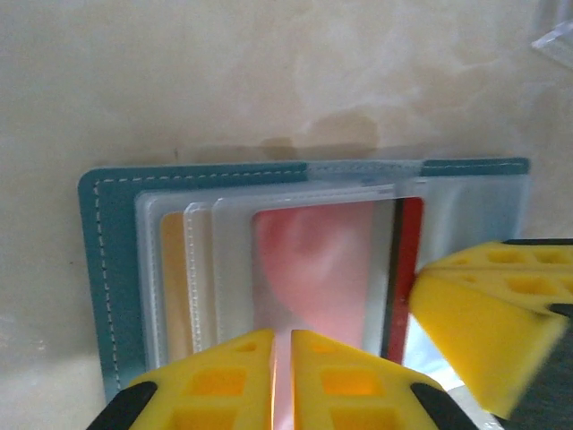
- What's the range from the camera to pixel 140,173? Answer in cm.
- 8.7 centimeters
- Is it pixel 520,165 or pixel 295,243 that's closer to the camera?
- pixel 295,243
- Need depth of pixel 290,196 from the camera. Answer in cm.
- 10.3 centimeters
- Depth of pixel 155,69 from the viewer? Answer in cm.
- 8.3 centimeters
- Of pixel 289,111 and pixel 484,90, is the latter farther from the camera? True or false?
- true
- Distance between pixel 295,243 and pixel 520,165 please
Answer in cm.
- 10.9 centimeters
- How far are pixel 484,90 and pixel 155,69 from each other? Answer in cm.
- 11.5 centimeters
